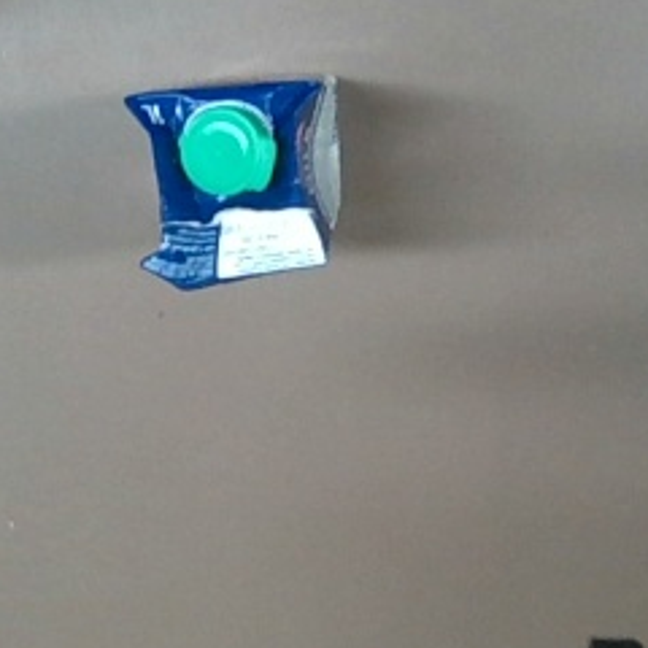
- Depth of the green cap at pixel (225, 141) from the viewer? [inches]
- 14.3 inches
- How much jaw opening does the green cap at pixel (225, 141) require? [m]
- 0.033 meters
